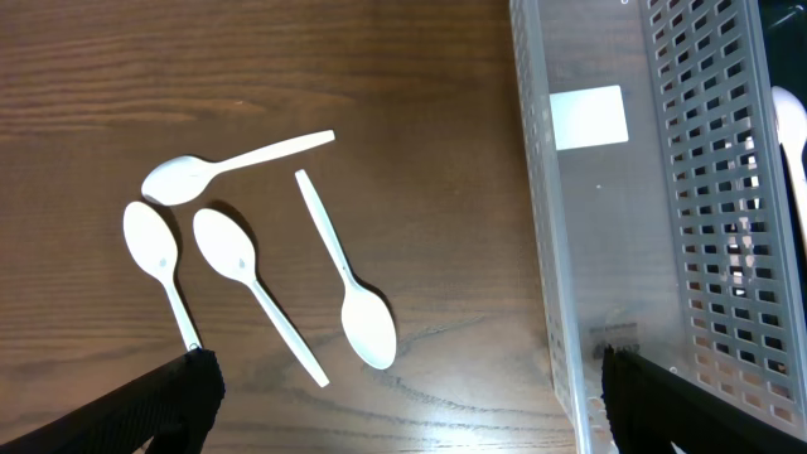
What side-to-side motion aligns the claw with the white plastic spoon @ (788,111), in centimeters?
Should be 28.8 centimeters right.

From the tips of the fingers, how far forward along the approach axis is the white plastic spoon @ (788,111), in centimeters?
Around 24.3 centimeters to go.

